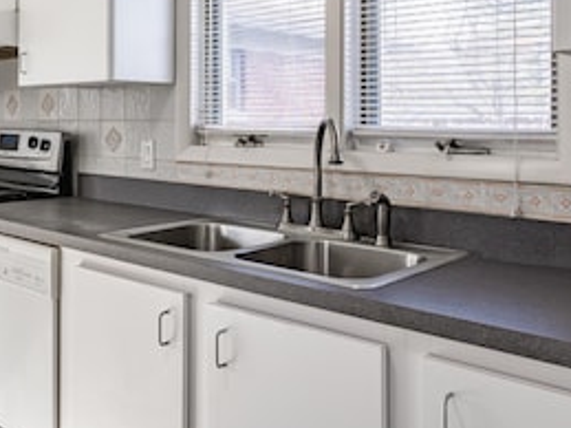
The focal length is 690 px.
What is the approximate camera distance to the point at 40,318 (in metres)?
2.03

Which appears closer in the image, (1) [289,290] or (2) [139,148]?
(1) [289,290]

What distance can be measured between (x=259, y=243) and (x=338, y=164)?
13.2 inches

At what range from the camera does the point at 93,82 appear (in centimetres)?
233

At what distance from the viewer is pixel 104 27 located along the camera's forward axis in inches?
86.9

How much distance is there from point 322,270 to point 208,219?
45 cm

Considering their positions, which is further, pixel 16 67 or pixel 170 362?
pixel 16 67

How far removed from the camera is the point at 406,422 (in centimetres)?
141

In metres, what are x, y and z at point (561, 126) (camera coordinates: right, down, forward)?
(0.63, -0.22, 1.78)

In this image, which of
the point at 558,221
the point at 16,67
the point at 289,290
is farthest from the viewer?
the point at 16,67

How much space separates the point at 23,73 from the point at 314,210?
1279 mm

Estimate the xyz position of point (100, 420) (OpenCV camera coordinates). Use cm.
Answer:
(-51, 56, 192)

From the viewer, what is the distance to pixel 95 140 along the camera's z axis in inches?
107

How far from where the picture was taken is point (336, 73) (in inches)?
83.9

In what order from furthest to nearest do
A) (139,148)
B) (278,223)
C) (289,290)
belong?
(139,148)
(278,223)
(289,290)

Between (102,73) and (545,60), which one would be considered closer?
(545,60)

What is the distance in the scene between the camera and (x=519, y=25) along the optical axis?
1.88 metres

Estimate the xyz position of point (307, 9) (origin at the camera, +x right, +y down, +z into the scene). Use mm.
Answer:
(68, -654, 2207)

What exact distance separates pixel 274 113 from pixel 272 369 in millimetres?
1027

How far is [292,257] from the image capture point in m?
2.07

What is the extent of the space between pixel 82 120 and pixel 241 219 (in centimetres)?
94

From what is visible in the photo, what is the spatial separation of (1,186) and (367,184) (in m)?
1.73

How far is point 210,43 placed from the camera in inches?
96.4
